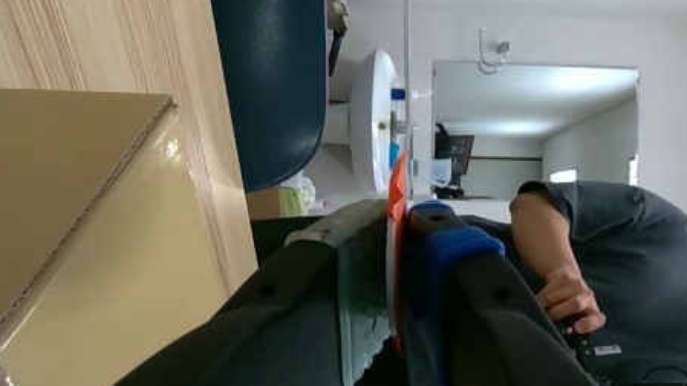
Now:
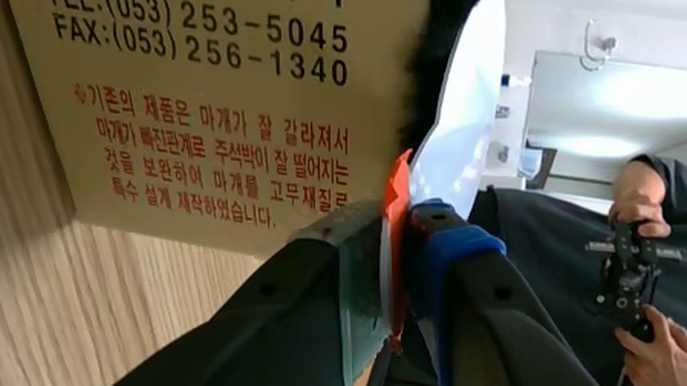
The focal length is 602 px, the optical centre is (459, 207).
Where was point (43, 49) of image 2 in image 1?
out of view
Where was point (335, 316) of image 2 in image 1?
on the gripper
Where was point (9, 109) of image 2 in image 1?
out of view
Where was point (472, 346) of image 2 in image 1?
on the gripper
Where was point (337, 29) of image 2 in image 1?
out of view
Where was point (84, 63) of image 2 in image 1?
out of view
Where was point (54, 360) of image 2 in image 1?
out of view
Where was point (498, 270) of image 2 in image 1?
on the gripper
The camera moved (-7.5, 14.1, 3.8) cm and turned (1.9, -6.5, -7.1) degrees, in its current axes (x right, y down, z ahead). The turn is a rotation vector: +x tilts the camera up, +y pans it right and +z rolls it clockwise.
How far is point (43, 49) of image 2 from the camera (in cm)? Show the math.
In image 1: out of view, so can't triangulate
Depth by eye ≈ 14.9 cm
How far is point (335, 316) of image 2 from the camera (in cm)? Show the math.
In image 1: it moves with the camera, so can't triangulate
Depth by eye ≈ 9.6 cm
